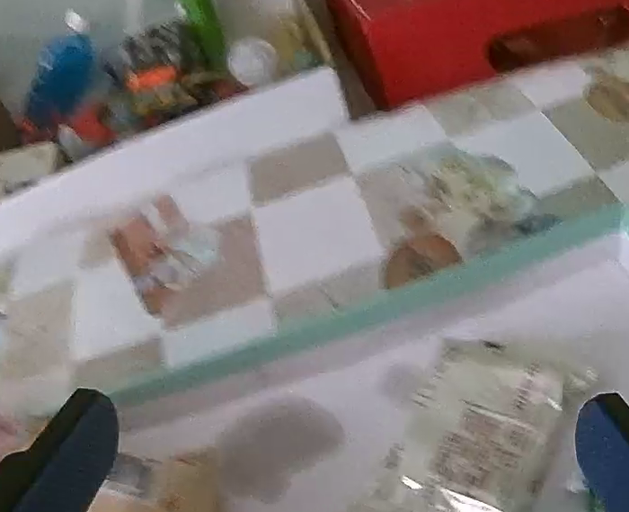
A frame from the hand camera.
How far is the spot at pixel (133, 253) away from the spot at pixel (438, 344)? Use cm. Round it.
about 20 centimetres
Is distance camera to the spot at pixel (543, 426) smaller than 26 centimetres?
yes
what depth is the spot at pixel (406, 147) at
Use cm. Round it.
about 32 centimetres
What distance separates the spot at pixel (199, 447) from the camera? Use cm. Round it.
about 23 centimetres
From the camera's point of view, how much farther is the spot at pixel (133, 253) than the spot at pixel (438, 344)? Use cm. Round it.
about 10 centimetres
